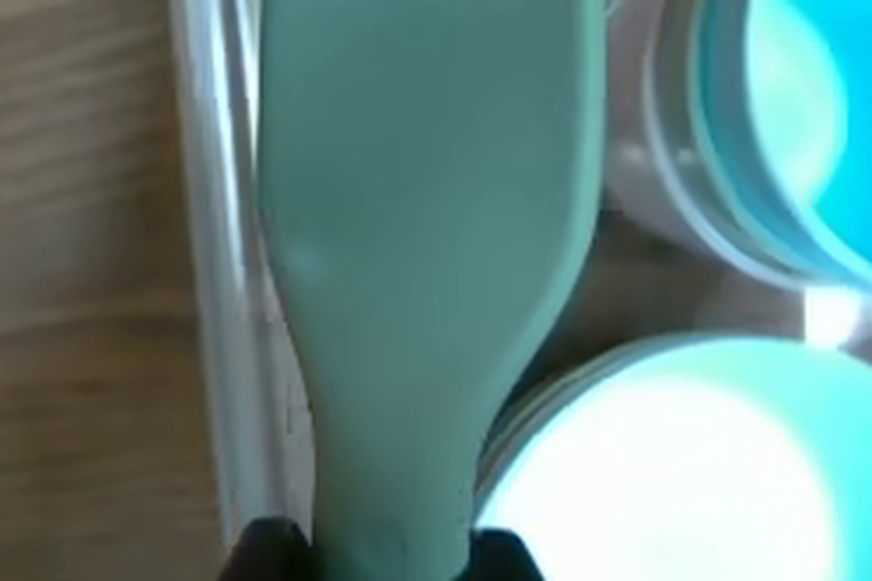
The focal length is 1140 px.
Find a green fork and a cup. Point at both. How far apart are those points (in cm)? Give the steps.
Green fork: pixel (425, 57), depth ≈ 8.9 cm
Cup: pixel (737, 488), depth ≈ 26.8 cm
Offset across the image ≈ 11.4 cm
Depth offset = 26.8 - 8.9 = 17.9 cm
Straight-line distance = √(offset across the image² + depth offset²) = √(11.4² + 17.9²) = 21.2 cm
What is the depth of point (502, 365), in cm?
8.8
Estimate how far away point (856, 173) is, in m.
0.232
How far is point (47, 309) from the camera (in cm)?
26.5
